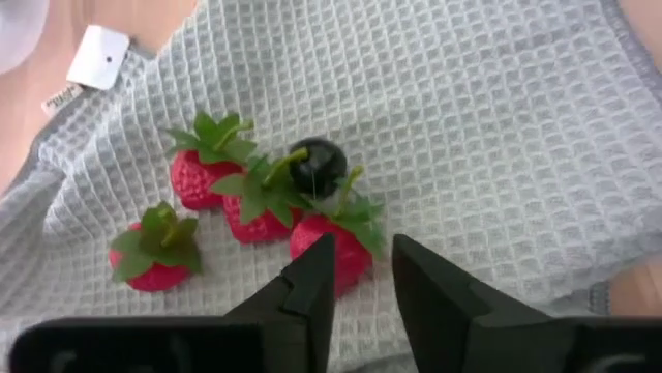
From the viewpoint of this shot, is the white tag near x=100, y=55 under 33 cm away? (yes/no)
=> Yes.
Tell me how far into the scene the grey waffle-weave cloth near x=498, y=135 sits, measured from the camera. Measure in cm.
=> Approx. 13.4 cm.
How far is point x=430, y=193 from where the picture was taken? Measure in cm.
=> Approx. 13.4 cm.
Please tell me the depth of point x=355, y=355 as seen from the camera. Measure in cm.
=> Approx. 12.1 cm.
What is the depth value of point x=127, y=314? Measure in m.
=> Approx. 0.160 m.
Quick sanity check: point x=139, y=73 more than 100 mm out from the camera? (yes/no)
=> Yes.
